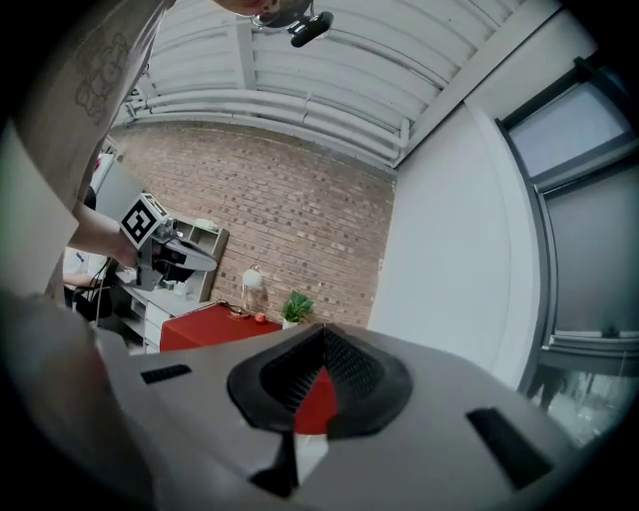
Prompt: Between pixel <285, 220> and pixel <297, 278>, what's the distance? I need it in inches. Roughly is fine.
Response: 21 in

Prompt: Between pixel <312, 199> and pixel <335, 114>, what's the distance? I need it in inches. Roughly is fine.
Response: 32 in

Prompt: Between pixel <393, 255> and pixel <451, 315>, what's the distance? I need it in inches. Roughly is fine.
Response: 29 in

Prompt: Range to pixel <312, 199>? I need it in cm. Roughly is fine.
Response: 137 cm

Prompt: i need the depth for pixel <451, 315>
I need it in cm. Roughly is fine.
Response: 58 cm

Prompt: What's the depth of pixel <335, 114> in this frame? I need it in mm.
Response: 1051 mm

